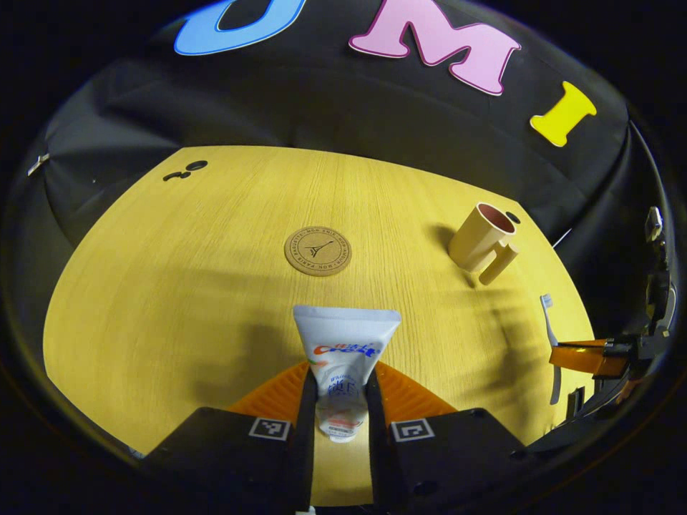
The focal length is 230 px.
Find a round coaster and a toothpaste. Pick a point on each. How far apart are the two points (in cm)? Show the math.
Round coaster: pixel (318, 247), depth ≈ 30.8 cm
Toothpaste: pixel (346, 335), depth ≈ 9.5 cm
Difference in the image plane ≈ 6.8 cm
Depth difference = 30.8 - 9.5 = 21.3 cm
Total distance = √(difference in the image plane² + depth difference²) = √(6.8² + 21.3²) = 22.4 cm
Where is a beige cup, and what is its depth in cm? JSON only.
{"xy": [479, 242], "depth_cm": 28.9}
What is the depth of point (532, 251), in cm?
44.8
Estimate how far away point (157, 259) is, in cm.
23.8
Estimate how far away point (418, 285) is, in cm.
30.1
